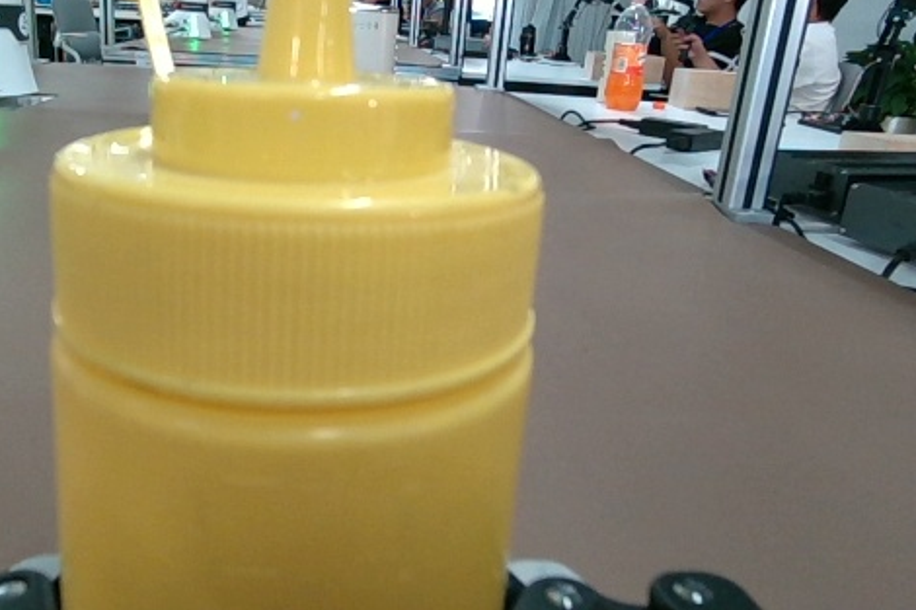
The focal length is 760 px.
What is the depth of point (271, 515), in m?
0.078
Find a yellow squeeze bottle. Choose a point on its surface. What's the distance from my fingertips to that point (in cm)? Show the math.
Where the fingertips would meet: pixel (310, 515), depth ≈ 16.4 cm
Yellow squeeze bottle: pixel (297, 336), depth ≈ 7.4 cm
Forward = object depth - fingertip depth = 7.4 - 16.4 = -9.0 cm
Right of the fingertips ≈ 0.5 cm
Down from the fingertips ≈ -5.0 cm
Straight-line distance = √(forward² + right² + down²) = √((-9.0)² + 0.5² + (-5.0)²) = 10.3 cm
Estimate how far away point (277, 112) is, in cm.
7.7
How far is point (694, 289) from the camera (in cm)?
54.9
